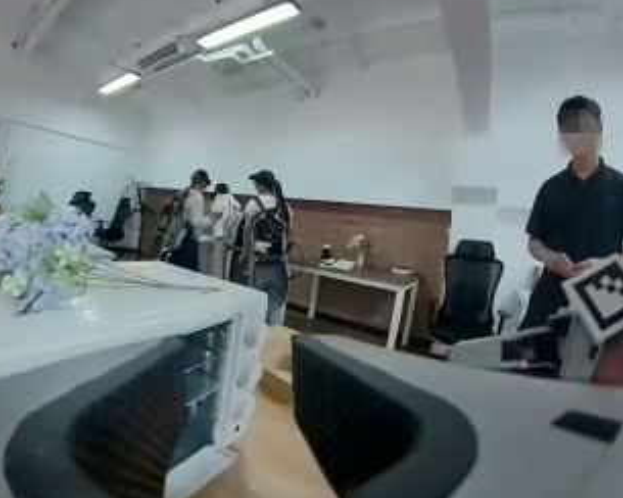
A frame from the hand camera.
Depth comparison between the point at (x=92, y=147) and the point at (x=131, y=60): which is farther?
point at (x=92, y=147)
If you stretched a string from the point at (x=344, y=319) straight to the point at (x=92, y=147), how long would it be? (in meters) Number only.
5.27
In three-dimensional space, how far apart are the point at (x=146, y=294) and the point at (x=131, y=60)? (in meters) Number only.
5.10
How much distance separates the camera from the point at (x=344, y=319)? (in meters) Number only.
3.92
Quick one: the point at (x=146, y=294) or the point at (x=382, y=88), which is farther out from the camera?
point at (x=382, y=88)
